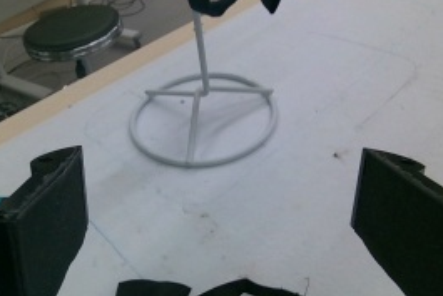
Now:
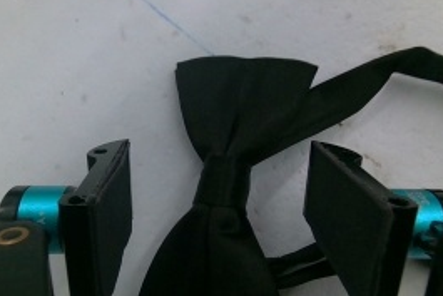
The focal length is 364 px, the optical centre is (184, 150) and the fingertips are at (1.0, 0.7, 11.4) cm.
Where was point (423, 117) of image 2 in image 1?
out of view
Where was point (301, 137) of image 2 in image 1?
out of view
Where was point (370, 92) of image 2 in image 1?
out of view
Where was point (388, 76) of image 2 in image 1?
[239, 294]
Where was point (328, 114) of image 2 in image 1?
out of view
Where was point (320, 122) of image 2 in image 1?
out of view
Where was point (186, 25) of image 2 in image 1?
[131, 260]
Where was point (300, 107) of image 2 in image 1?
out of view
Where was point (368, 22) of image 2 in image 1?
[234, 261]
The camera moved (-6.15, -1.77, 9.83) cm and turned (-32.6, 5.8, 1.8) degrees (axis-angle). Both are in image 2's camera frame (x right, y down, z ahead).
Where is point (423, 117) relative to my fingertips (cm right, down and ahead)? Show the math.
Same point in image 1: out of view, so can't triangulate
Depth ~ 12.5 cm
Right of the camera = (x - centre x) * depth / focal length = (423 - 184) * 12.5 / 364 = 8.2 cm
Down from the camera = (y - centre y) * depth / focal length = (117 - 150) * 12.5 / 364 = -1.1 cm
Offset = (right, down, depth) - fingertips = (8.2, -1.1, 12.5) - (1.0, 0.7, 11.4) = (7.2, -1.8, 1.1) cm
Would the fingertips close on that exact spot? no
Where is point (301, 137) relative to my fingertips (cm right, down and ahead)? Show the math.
Same point in image 1: out of view, so can't triangulate
Depth ~ 12.1 cm
Right of the camera = (x - centre x) * depth / focal length = (301 - 184) * 12.1 / 364 = 3.9 cm
Down from the camera = (y - centre y) * depth / focal length = (137 - 150) * 12.1 / 364 = -0.4 cm
Offset = (right, down, depth) - fingertips = (3.9, -0.4, 12.1) - (1.0, 0.7, 11.4) = (2.9, -1.1, 0.7) cm
Would the fingertips close on that exact spot? maybe
